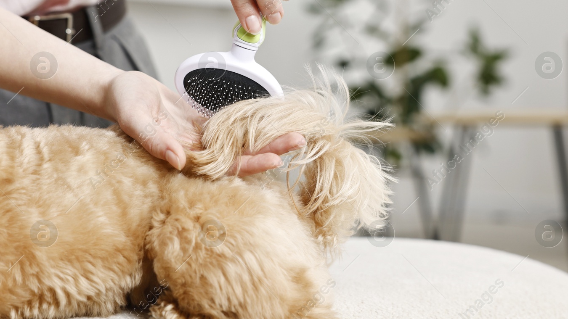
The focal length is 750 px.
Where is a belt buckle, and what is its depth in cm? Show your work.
Location: (54, 17)
Edges: (30, 16), (74, 28)
Span in the image = √((74 - 30)² + (28 - 16)²) = 46 px
True span ≈ 5.3 cm
Distance from the camera = focal length · true span / span in the image = 750 · 5.3 / 46 = 86.4 cm
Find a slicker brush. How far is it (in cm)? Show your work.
Location: (226, 75)
Edges: (180, 93), (258, 63)
Span in the image = √((258 - 180)² + (93 - 63)²) = 84 px
True span ≈ 7.5 cm
Distance from the camera = focal length · true span / span in the image = 750 · 7.5 / 84 = 67.0 cm
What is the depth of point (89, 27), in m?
0.927
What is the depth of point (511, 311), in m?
0.693
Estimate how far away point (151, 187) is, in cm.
62.4
